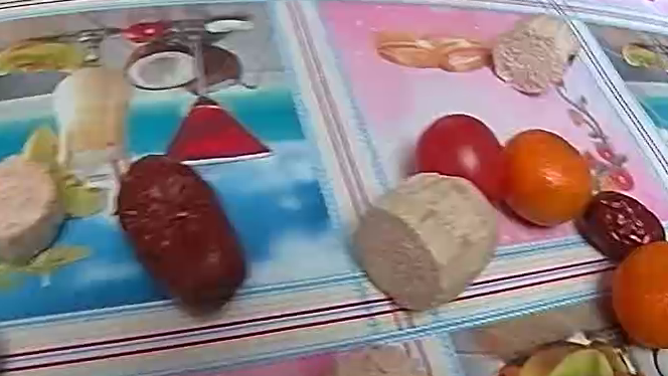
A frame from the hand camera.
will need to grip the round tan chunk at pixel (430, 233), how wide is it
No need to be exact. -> About 4 cm
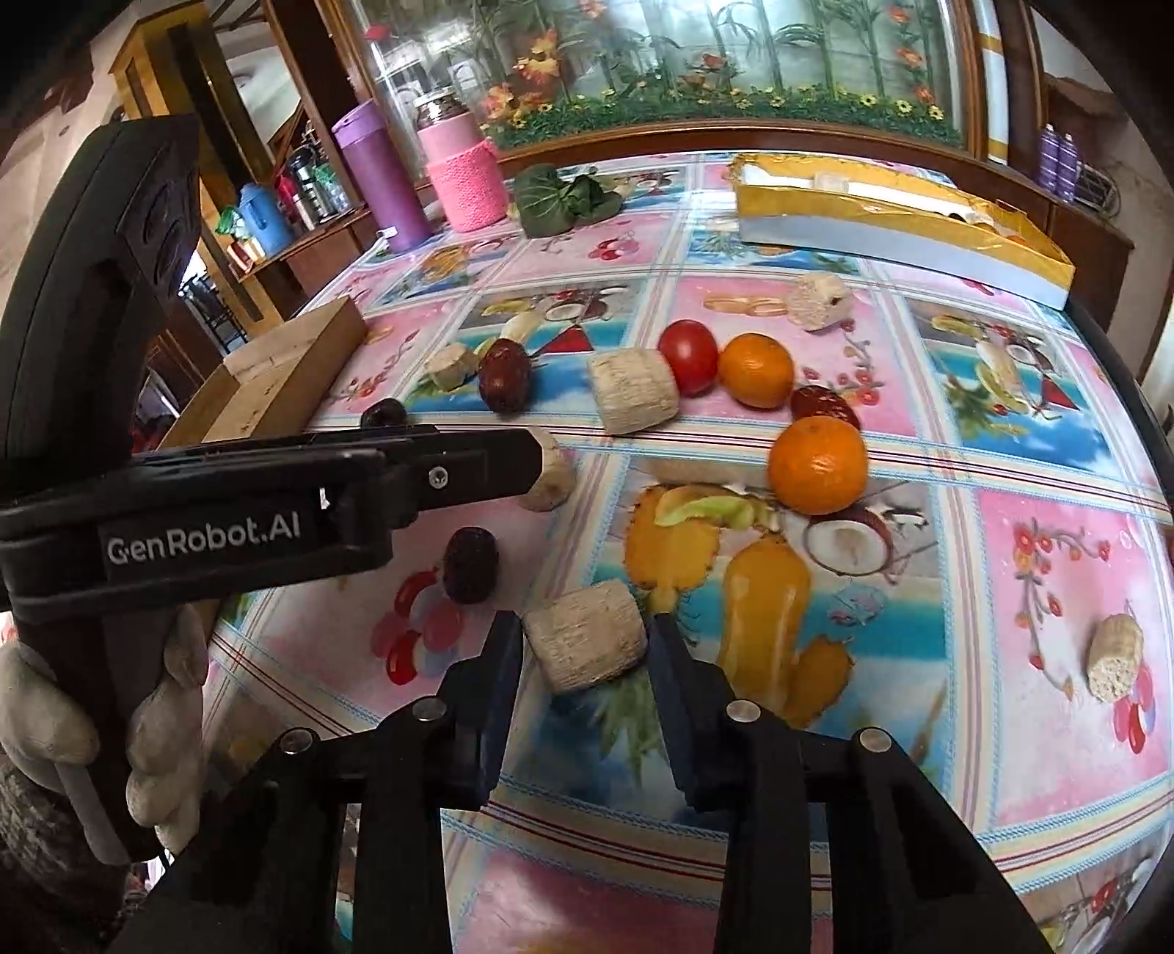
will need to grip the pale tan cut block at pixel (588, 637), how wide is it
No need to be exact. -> About 3 cm
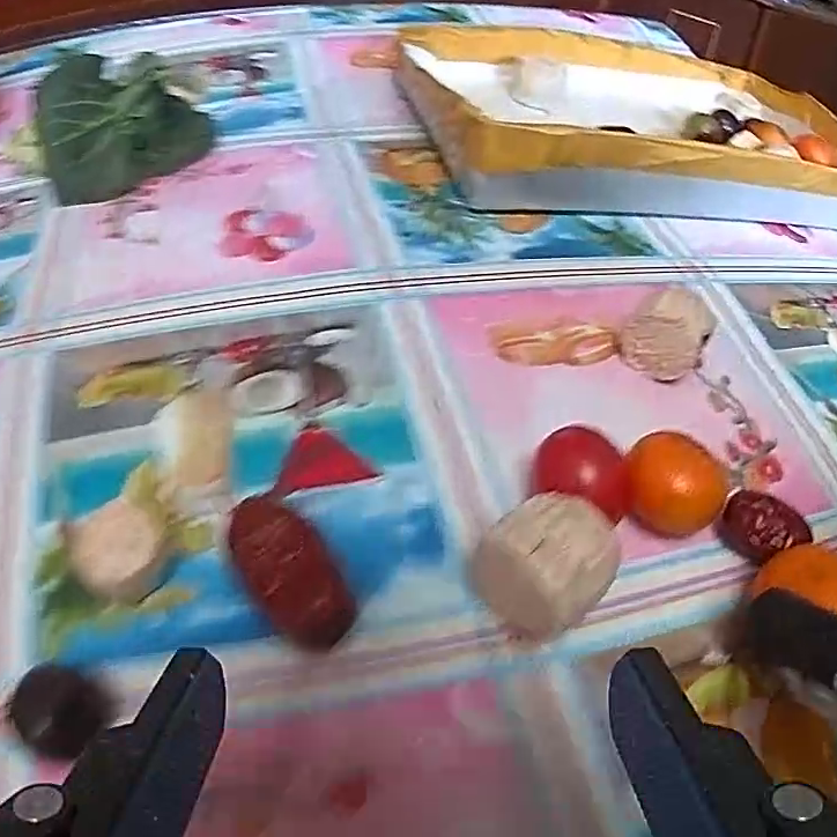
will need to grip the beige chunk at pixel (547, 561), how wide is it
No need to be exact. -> About 4 cm
